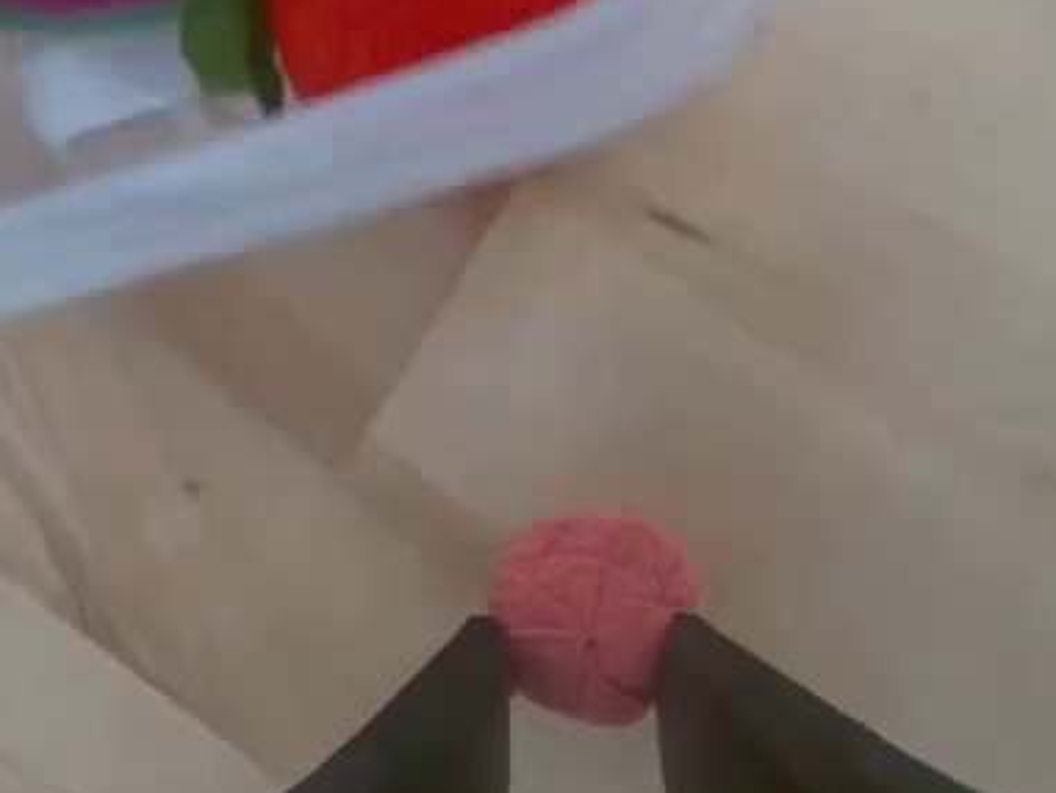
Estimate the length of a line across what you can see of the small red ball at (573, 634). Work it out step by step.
Real span ≈ 2.5 cm
Edges: (540, 703), (631, 519)
Span in the image = √((631 - 540)² + (703 - 519)²) = 205 px
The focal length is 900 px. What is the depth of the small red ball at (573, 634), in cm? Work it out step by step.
Depth = focal length · real span / span in the image = 900 · 2.5 / 205 = 11.0 cm
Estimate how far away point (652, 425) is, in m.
0.118
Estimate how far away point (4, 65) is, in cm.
12.9
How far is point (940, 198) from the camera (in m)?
0.106
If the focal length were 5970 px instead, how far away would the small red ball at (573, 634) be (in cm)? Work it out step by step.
Depth = focal length · real span / span in the image = 5970 · 2.5 / 205 = 72.8 cm
